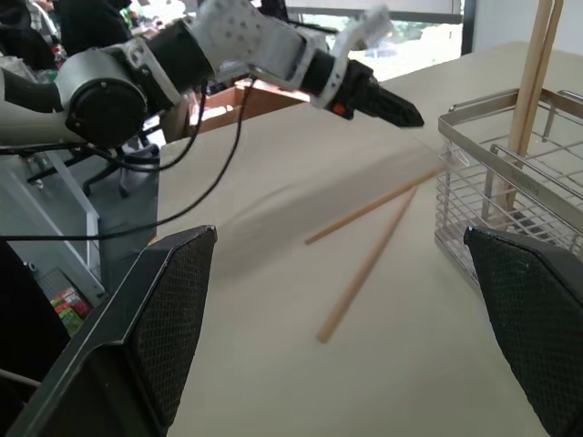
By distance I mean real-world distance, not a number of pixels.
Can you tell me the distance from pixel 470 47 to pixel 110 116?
3.607ft

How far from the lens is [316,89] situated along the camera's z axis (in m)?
0.382

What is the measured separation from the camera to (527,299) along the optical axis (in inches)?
2.92

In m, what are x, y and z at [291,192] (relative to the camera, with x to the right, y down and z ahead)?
(0.005, -0.034, 0.481)

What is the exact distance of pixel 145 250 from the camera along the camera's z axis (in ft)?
0.251

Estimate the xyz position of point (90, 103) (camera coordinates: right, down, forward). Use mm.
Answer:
(-161, -94, 292)

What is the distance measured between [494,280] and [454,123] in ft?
0.757

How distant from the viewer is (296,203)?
0.459 metres

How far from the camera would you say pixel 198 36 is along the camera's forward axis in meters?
0.317

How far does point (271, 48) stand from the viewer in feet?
1.140

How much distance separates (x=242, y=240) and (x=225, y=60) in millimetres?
195

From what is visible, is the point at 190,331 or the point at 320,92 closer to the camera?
the point at 190,331

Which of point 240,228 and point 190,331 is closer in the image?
point 190,331

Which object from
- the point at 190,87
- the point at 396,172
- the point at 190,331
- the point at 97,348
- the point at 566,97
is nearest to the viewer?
the point at 97,348

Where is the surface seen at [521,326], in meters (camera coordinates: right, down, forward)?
(0.050, 0.023, 0.076)

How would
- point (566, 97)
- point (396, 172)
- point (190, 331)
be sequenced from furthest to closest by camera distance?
point (396, 172), point (566, 97), point (190, 331)

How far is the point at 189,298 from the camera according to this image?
0.079 m

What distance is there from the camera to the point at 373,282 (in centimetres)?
34.0

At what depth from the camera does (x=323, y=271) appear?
1.192 feet

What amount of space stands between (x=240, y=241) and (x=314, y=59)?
21.5cm

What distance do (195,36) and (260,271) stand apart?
0.233 m

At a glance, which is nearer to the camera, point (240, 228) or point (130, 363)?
point (130, 363)
